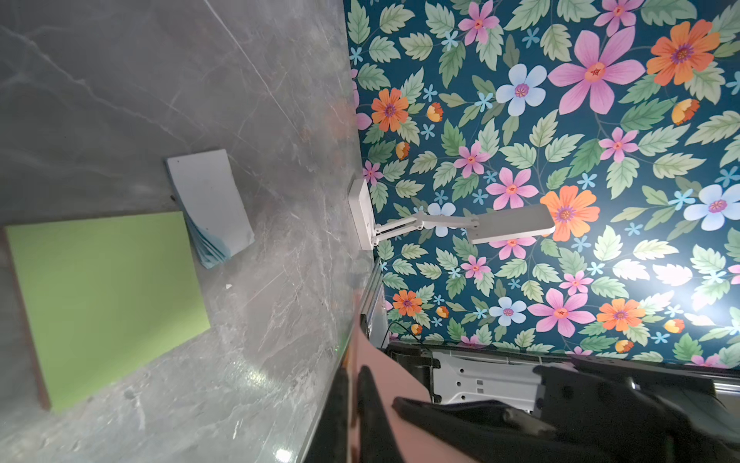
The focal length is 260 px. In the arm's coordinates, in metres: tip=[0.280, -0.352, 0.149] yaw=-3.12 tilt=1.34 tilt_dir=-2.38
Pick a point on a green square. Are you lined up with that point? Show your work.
Green square: at (106, 274)
Where the gripper would land if lowered straight down: (115, 357)
Error right in the image ≈ -0.012 m
Error up in the image ≈ 0.039 m
Image right, in the arm's axes = (cos(yaw), sin(yaw)) = (cos(-3.12), sin(-3.12)) = (-1.000, -0.022)
Image up, in the arm's axes = (-sin(yaw), cos(yaw)) = (0.022, -1.000)
Move = error right * image right + error up * image up = -0.012 * (-1.000, -0.022) + 0.039 * (0.022, -1.000) = (0.013, -0.039) m
Goal = tip + move = (0.280, -0.352) + (0.013, -0.039) = (0.293, -0.391) m
Length of the move = sqrt(0.013^2 + (-0.039)^2) = 0.041 m
Lined up (within 0.02 m)? 0.041 >= 0.02, so no
